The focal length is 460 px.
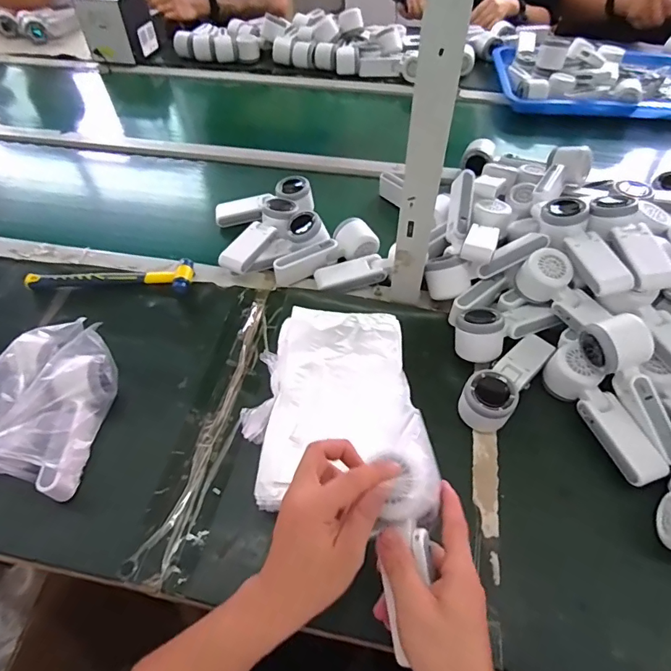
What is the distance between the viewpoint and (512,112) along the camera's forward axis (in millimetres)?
1023

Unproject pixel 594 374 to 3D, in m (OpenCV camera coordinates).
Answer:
(0.299, 0.045, 0.531)

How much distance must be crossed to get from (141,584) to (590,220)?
67.2 centimetres

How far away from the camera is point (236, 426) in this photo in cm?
54.7

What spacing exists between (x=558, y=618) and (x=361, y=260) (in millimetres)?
489

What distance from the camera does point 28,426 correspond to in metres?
0.47

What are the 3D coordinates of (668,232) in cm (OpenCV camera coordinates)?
(43.7, -13.6, 60.2)

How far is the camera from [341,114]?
212.2cm

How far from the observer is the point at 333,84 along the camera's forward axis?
3.659ft

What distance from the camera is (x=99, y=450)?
60.0 cm

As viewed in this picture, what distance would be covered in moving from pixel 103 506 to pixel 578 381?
616 mm

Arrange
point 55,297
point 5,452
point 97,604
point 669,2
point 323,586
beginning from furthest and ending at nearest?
point 669,2 > point 55,297 > point 97,604 > point 5,452 > point 323,586

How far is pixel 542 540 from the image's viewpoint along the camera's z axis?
1.553 ft

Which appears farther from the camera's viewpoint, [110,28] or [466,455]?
[110,28]

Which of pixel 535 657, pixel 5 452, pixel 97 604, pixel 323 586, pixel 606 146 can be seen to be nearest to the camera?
pixel 323 586

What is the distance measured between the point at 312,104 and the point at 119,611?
1.96 meters

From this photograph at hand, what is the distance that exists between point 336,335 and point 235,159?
1.932 feet

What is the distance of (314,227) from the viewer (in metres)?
0.69

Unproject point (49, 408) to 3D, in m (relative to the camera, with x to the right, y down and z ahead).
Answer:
(-0.313, 0.080, 0.503)

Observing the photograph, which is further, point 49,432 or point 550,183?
point 550,183

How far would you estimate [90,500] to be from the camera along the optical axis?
0.59 meters

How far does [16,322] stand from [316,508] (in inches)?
22.91
